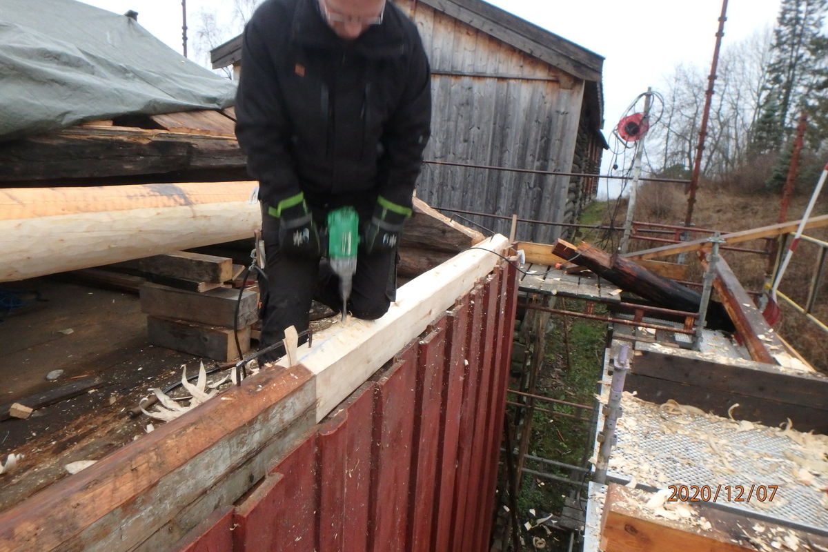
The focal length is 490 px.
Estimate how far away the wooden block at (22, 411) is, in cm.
196.3
